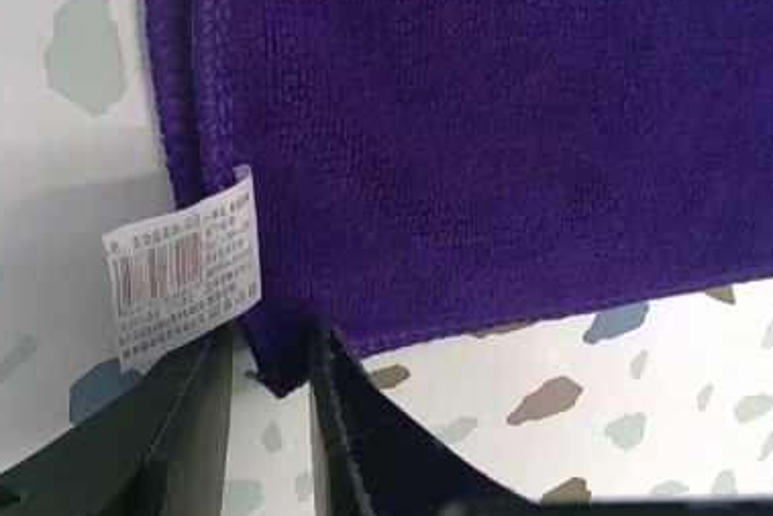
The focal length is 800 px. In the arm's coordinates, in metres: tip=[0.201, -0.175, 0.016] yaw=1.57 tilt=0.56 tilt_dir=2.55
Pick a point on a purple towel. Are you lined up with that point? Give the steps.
Purple towel: pixel (553, 7)
Where the gripper would land: (259, 324)
Gap right in the picture ≈ 0.055 m
Gap up in the picture ≈ 0.059 m
Picture right, in the arm's axes = (cos(yaw), sin(yaw)) = (cos(1.57), sin(1.57)) = (0.001, 1.000)
Picture up, in the arm's axes = (-sin(yaw), cos(yaw)) = (-1.000, 0.001)
Move = gap right · picture right + gap up · picture up = 0.055 · (0.001, 1.000) + 0.059 · (-1.000, 0.001) = (-0.059, 0.055) m
Goal = tip + move = (0.201, -0.175) + (-0.059, 0.055) = (0.142, -0.120) m
Distance to move = √((-0.059)² + 0.055²) = 0.081 m
Lined up (within 0.02 m)? 0.081 ≥ 0.02, so no
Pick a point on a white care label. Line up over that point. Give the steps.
White care label: pixel (186, 270)
Where the gripper would land: (259, 324)
Gap right in the picture ≈ -0.016 m
Gap up in the picture ≈ 0.021 m
Picture right, in the arm's axes = (cos(yaw), sin(yaw)) = (cos(1.57), sin(1.57)) = (0.001, 1.000)
Picture up, in the arm's axes = (-sin(yaw), cos(yaw)) = (-1.000, 0.001)
Move = gap right · picture right + gap up · picture up = -0.016 · (0.001, 1.000) + 0.021 · (-1.000, 0.001) = (-0.021, -0.016) m
Goal = tip + move = (0.201, -0.175) + (-0.021, -0.016) = (0.180, -0.191) m
Distance to move = √((-0.021)² + (-0.016)²) = 0.026 m
Lined up before moving (within 0.02 m)? 0.026 ≥ 0.02, so no
